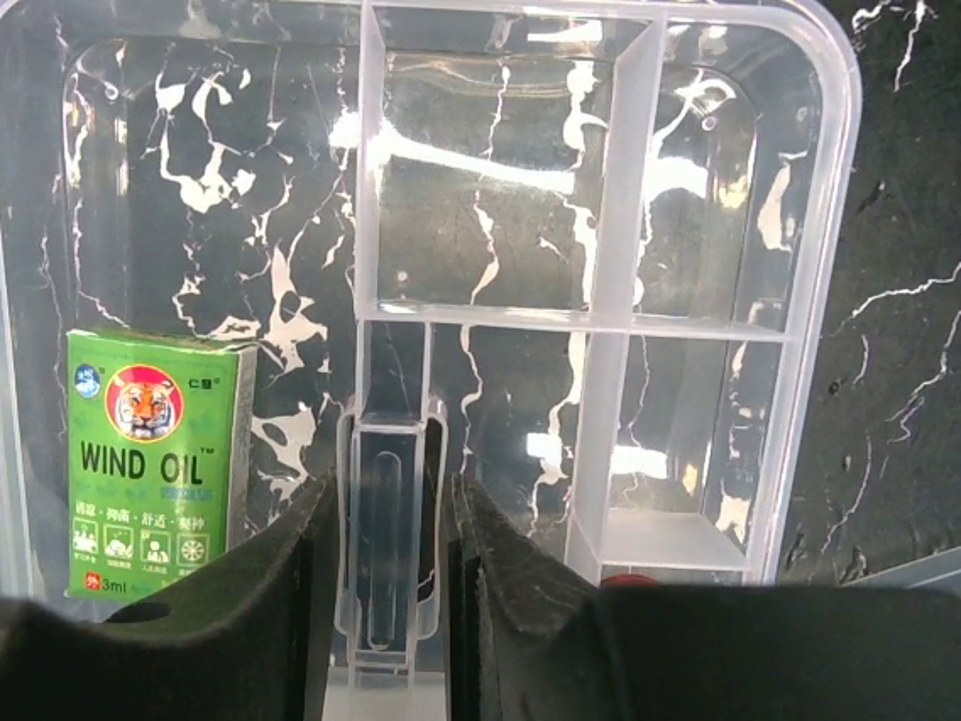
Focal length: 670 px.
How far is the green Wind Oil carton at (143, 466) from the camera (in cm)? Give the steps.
Physical span ≈ 3.4 cm
Edges: (68, 464), (247, 471)
Apparent span = √((247 − 68)² + (471 − 464)²) = 179 px
Distance from the camera = focal length × physical span ÷ apparent span = 670 × 3.4 ÷ 179 = 12.7 cm
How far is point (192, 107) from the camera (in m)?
0.207
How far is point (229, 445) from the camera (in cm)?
13.2
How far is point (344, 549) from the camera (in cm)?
14.8
